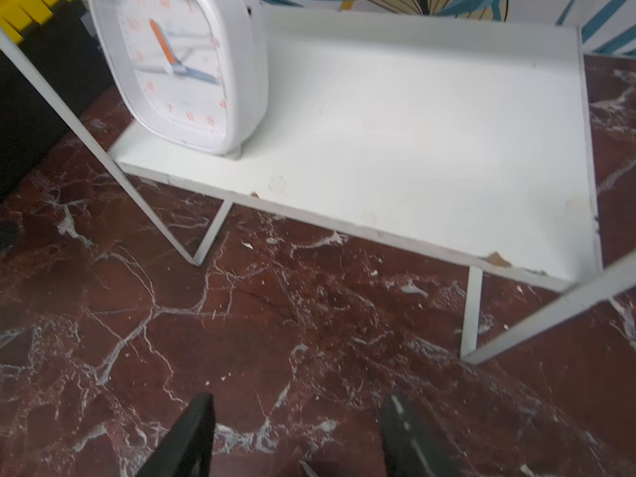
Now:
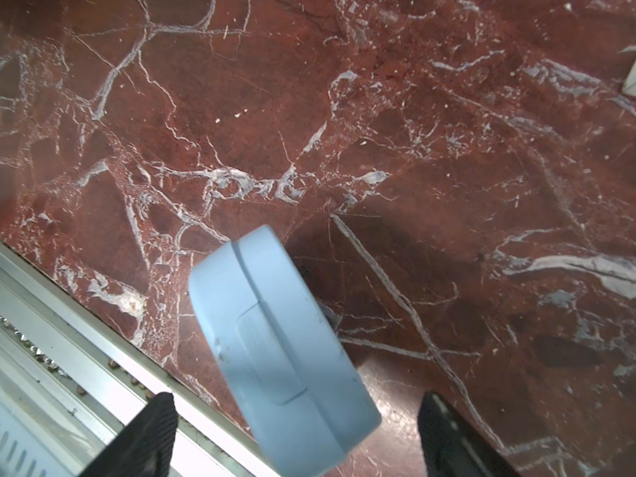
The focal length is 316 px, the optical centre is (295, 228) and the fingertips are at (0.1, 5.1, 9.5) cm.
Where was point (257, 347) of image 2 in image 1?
out of view
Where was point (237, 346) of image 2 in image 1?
out of view
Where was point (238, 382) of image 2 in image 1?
out of view
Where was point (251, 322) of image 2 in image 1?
out of view
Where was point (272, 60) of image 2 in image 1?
[248, 335]
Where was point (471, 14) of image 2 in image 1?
[370, 308]
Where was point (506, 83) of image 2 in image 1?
[398, 352]
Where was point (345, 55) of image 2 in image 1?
[298, 333]
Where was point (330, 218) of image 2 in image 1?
[299, 464]
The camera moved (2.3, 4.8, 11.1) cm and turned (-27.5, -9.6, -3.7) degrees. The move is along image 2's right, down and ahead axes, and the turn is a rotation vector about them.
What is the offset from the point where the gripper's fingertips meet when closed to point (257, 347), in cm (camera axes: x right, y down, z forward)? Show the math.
Match in image 1: out of view, so can't triangulate
Estimated depth ≈ 10.4 cm
Right of the camera ≈ -1.2 cm
Down from the camera ≈ 3.7 cm
From the fingertips = (right, down, depth) − fingertips = (-1.2, 3.7, 10.4) − (0.1, 5.1, 9.5) = (-1.3, -1.4, 0.9) cm
Would closing now pinch that exact spot? maybe
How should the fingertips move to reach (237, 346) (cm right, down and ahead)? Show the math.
Match in image 1: out of view, so can't triangulate
Estimated depth ≈ 10.5 cm
Right of the camera ≈ -1.9 cm
Down from the camera ≈ 3.7 cm
From the fingertips = (right, down, depth) − fingertips = (-1.9, 3.7, 10.5) − (0.1, 5.1, 9.5) = (-2.0, -1.4, 1.0) cm
Would closing now pinch that exact spot? maybe
